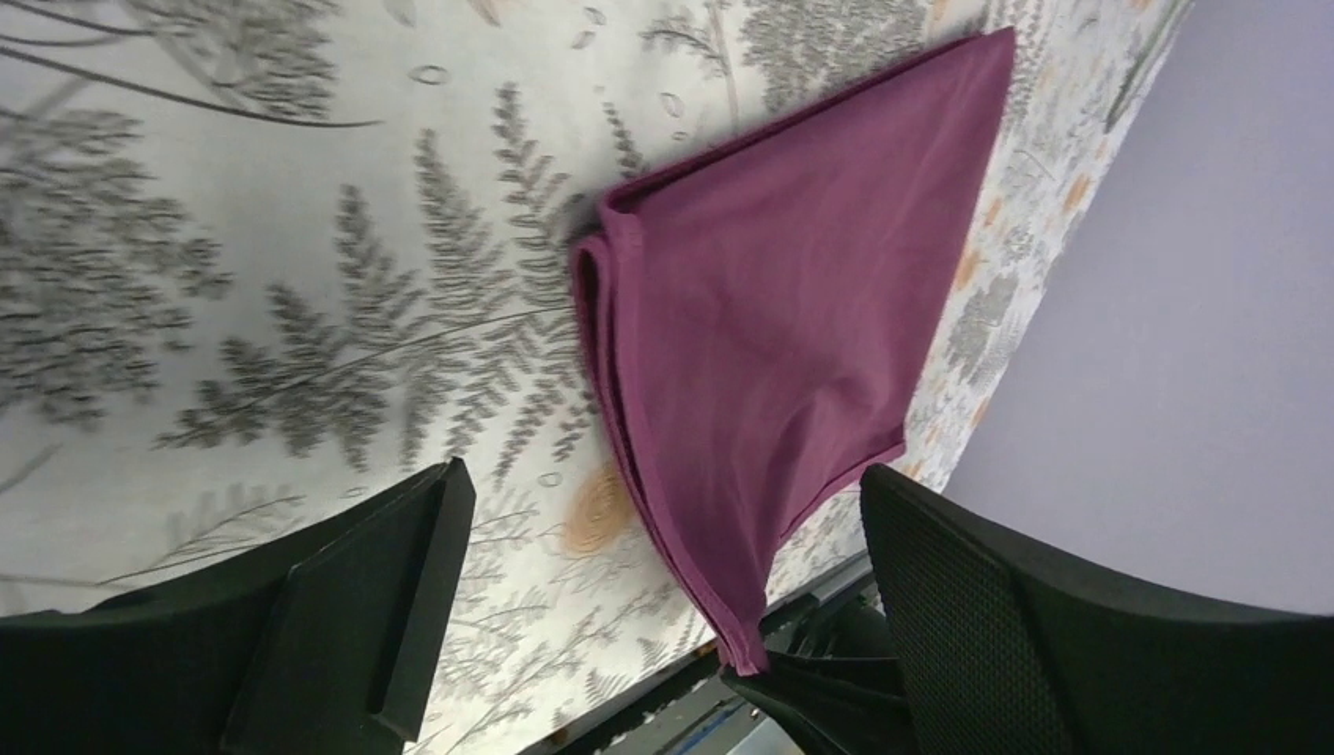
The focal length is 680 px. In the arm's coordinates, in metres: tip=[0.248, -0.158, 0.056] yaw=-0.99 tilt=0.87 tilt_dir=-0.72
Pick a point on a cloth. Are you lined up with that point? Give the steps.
Cloth: at (766, 266)
Where the gripper would land if it went straight down: (523, 382)
Offset right in the image ≈ 0.098 m
Offset up in the image ≈ -0.005 m, after correcting for the viewing angle (in raw pixels, the point is above the landing spot)
Image right, in the arm's axes = (cos(yaw), sin(yaw)) = (cos(-0.99), sin(-0.99)) = (0.549, -0.836)
Image up, in the arm's axes = (-sin(yaw), cos(yaw)) = (0.836, 0.549)
Move = offset right × image right + offset up × image up = 0.098 × (0.549, -0.836) + (-0.005) × (0.836, 0.549) = (0.050, -0.085) m
Target = tip + move = (0.248, -0.158) + (0.050, -0.085) = (0.298, -0.243) m
Distance to move = √(0.050² + (-0.085)²) = 0.099 m
Lined up (within 0.02 m)? 0.099 ≥ 0.02, so no
